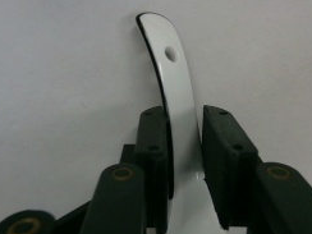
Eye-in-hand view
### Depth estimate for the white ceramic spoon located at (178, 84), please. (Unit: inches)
3.7 in.

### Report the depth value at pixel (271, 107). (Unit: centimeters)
12.3 cm.

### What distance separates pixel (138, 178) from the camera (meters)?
0.065 m.

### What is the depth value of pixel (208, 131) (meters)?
0.086 m.

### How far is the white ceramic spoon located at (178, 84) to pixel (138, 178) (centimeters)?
3.9 cm.

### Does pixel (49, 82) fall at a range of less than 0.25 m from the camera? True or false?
True.

